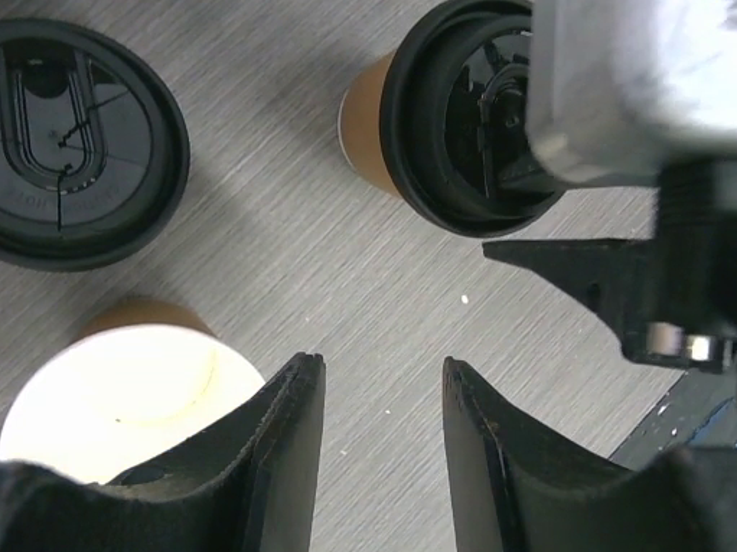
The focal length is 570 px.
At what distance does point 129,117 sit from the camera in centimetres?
20.2

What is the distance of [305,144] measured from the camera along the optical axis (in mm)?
282

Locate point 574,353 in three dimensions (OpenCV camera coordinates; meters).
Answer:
(0.140, 0.053, 0.377)

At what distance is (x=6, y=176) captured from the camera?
0.609ft

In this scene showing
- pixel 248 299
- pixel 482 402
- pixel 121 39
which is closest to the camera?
pixel 482 402

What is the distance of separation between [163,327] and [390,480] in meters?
0.207

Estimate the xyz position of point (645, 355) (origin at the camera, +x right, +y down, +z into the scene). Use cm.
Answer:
(5.0, 1.4, 10.0)

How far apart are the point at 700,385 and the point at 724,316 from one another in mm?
405

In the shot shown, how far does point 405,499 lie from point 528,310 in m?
0.142

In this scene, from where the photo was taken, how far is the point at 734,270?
91mm

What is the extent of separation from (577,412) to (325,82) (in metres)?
0.278

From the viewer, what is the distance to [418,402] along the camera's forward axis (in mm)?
339

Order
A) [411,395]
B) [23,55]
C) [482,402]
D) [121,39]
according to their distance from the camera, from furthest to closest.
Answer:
1. [411,395]
2. [121,39]
3. [23,55]
4. [482,402]

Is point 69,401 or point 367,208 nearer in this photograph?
point 69,401

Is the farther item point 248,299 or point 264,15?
point 248,299

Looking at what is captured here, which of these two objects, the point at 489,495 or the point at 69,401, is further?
the point at 69,401

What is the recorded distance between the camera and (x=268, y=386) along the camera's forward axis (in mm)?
116

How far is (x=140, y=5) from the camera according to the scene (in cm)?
24.4

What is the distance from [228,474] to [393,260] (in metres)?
0.247

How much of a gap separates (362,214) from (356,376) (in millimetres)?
92

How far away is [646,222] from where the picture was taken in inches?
14.82

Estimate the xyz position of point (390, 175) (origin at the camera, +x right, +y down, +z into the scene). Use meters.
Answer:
(0.008, -0.037, 0.211)

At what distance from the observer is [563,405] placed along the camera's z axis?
38.4 centimetres
